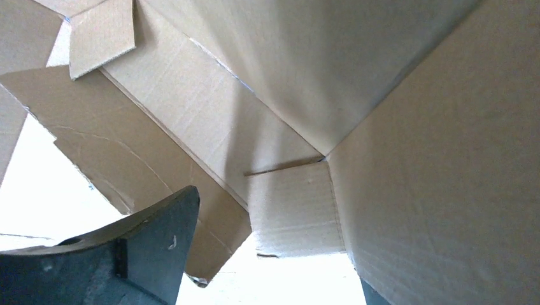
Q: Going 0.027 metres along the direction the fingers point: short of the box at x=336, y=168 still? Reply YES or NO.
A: NO
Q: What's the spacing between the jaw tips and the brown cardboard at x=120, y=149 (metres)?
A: About 0.098 metres
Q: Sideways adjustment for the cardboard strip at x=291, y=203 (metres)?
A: 0.012 metres to the right
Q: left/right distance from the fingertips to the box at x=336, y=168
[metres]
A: 0.037 metres to the right
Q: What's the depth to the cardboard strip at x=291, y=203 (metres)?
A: About 0.169 metres
